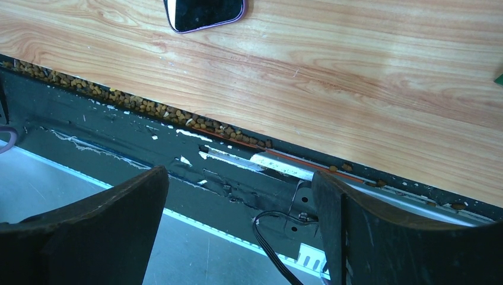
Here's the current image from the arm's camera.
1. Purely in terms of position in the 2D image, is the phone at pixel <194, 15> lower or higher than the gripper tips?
higher
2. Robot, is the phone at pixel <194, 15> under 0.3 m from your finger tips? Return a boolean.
true
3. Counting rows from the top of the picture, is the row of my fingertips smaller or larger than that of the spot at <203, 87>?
larger
